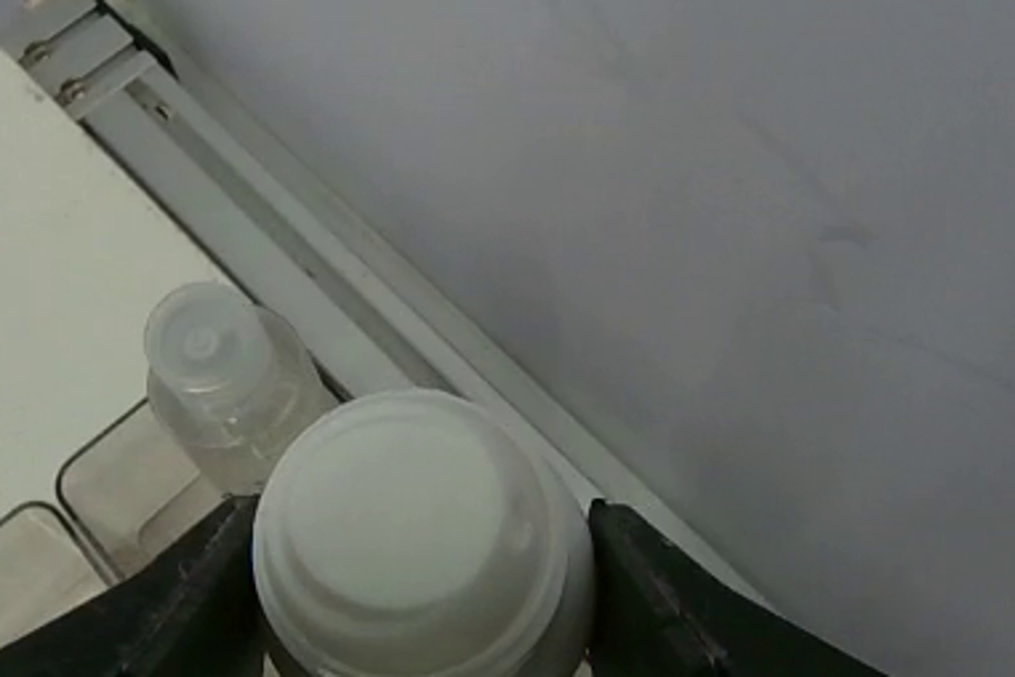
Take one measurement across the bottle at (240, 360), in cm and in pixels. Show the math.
True span ≈ 3.9 cm
Endpoints: (175, 436), (278, 317)
Span in pixels = √((278 - 175)² + (436 - 317)²) = 157 px
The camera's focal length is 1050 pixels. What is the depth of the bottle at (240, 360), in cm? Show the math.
Distance from the camera = focal length · true span / span in pixels = 1050 · 3.9 / 157 = 26.1 cm
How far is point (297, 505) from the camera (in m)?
0.117
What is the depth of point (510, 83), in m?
0.272
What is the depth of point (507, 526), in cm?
11.3
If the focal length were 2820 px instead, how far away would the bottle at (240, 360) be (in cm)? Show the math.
Distance from the camera = focal length · true span / span in pixels = 2820 · 3.9 / 157 = 70.1 cm
